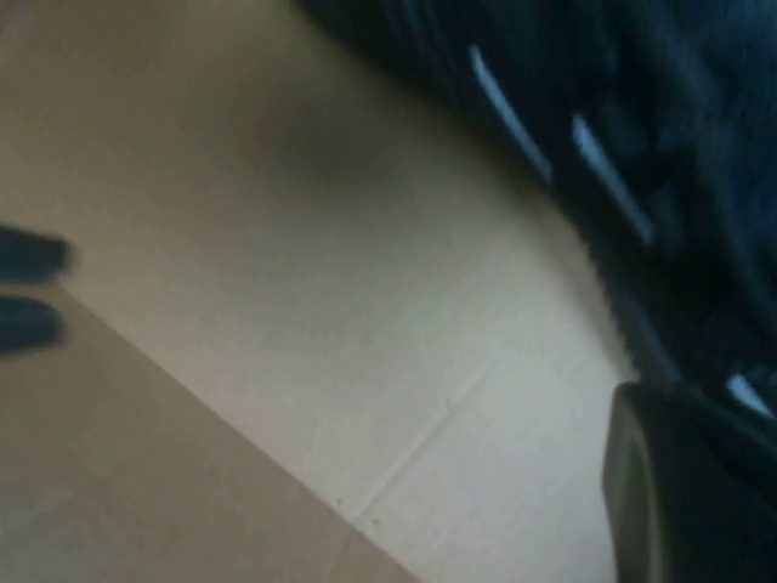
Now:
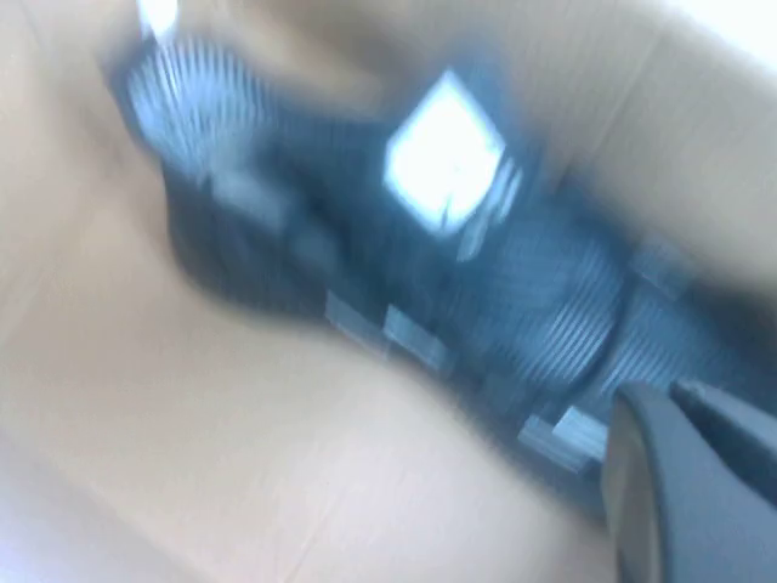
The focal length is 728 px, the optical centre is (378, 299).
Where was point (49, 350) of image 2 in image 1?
out of view
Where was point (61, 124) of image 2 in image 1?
out of view
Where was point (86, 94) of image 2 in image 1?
out of view
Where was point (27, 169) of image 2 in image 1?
out of view
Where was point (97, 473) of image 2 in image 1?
out of view
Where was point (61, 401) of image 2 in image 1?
out of view
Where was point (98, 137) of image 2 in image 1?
out of view
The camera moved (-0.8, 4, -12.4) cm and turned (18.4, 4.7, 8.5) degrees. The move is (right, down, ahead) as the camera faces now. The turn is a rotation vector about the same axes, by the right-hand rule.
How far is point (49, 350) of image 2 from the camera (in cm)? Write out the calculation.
Same point in image 1: out of view, so can't triangulate
Depth by eye ≈ 31.9 cm
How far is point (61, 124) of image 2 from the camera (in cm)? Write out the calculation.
Same point in image 1: out of view, so can't triangulate
Depth by eye ≈ 34.2 cm
